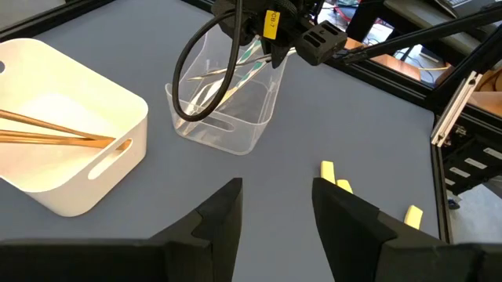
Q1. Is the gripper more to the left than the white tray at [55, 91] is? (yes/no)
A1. No.

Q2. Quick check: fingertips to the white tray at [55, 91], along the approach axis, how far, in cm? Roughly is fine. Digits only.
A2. 26

